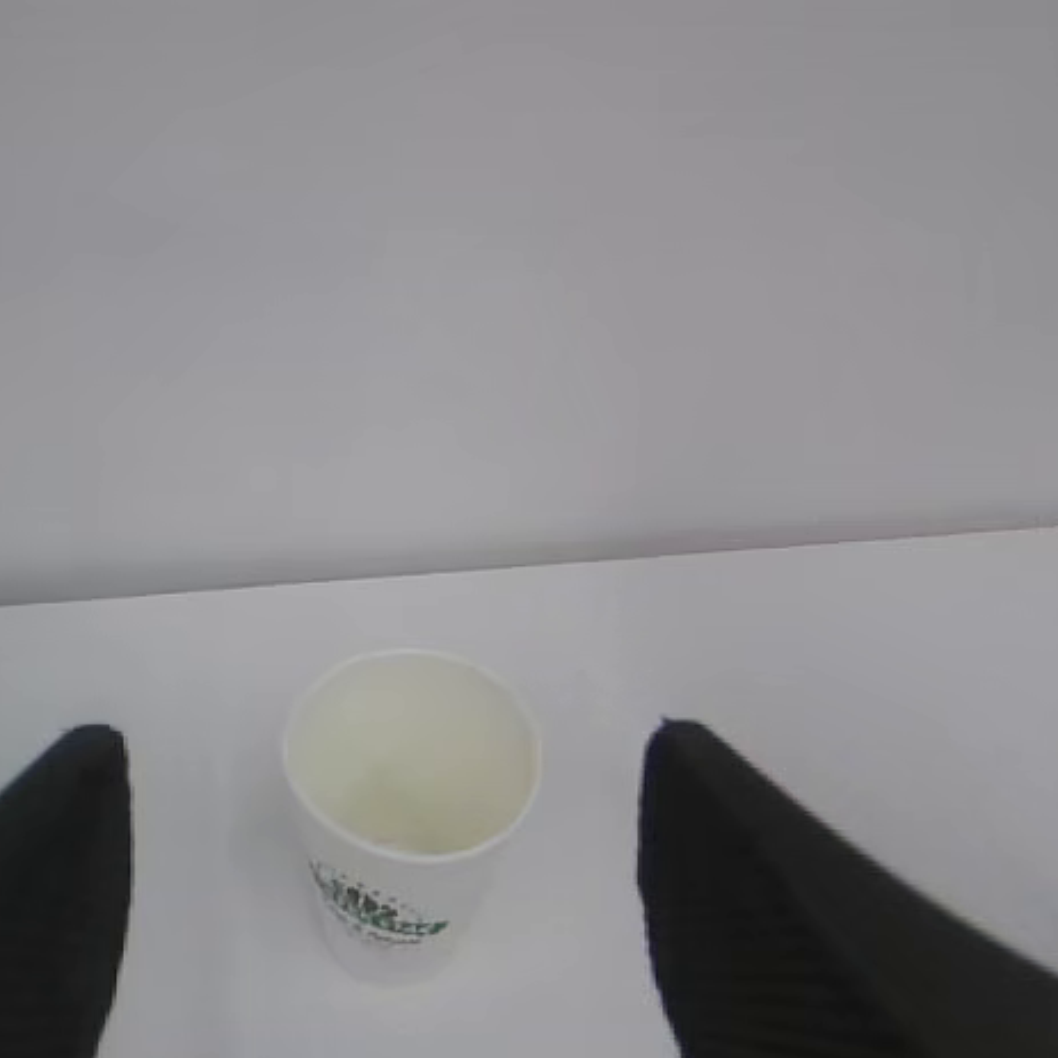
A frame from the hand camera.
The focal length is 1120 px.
With the gripper opened to 8 inches, will the paper cup at 407,743 fit between the fingers? Answer yes or no.
yes

Estimate how far from the lens the paper cup at 407,743 is.
17.2 inches.

